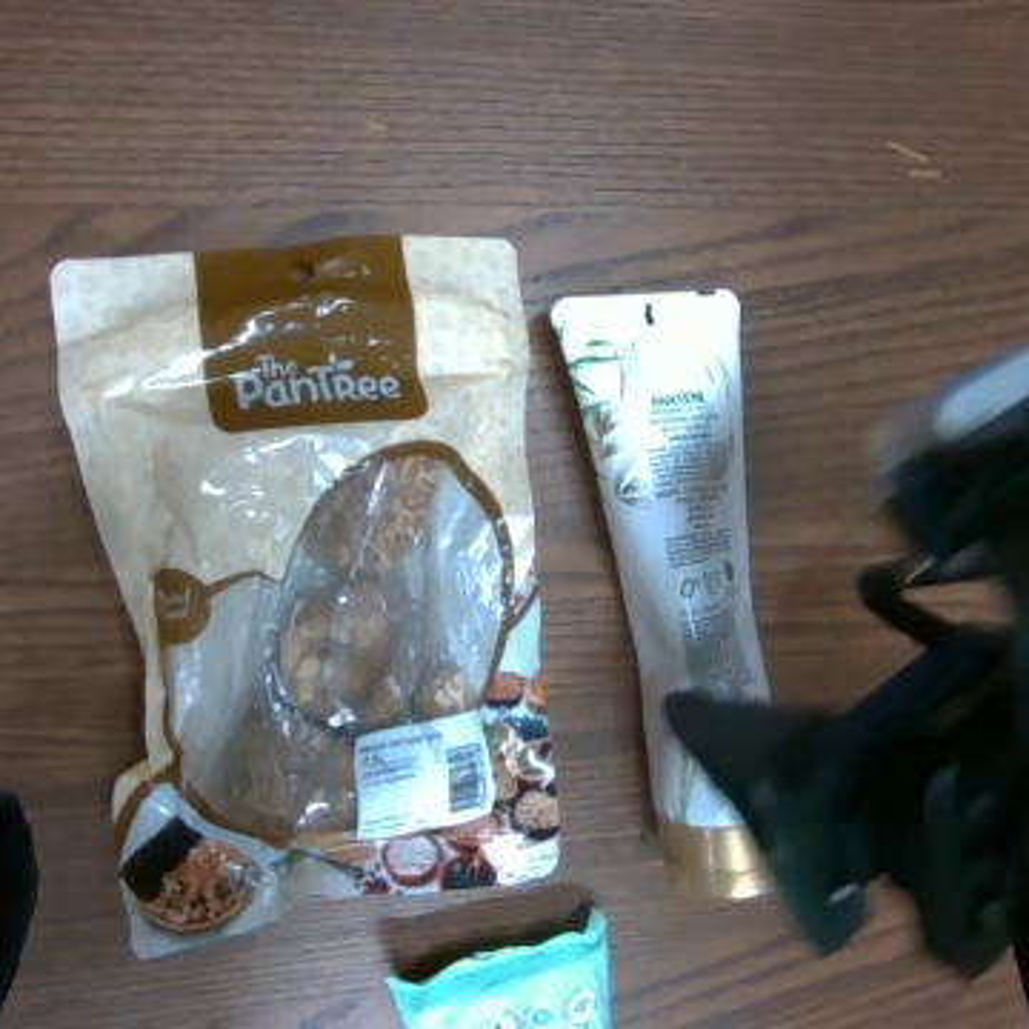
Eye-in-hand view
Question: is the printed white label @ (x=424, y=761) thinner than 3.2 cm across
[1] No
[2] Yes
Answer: [1] No

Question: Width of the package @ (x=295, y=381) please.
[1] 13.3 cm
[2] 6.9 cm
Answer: [1] 13.3 cm

